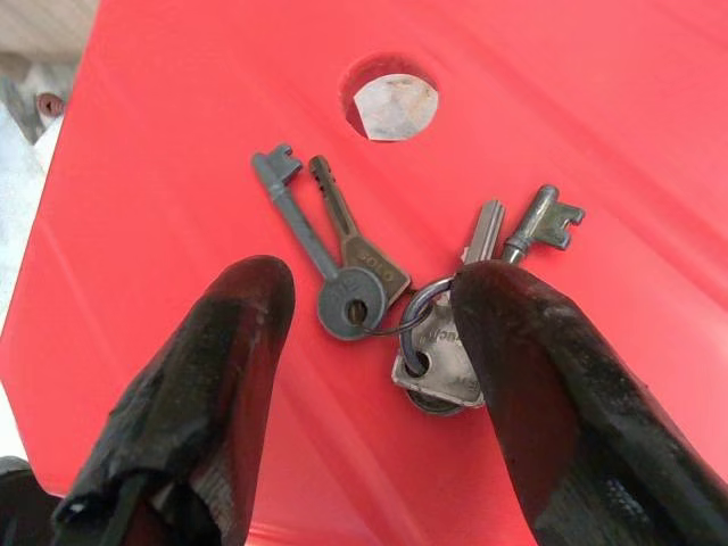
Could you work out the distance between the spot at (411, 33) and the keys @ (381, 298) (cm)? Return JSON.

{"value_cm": 8}

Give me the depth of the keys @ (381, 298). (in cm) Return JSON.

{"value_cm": 12}

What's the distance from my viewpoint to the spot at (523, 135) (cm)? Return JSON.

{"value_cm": 12}

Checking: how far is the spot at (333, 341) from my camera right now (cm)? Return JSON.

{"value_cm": 13}

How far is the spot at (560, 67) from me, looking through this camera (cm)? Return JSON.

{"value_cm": 13}

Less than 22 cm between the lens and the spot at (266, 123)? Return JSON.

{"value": true}

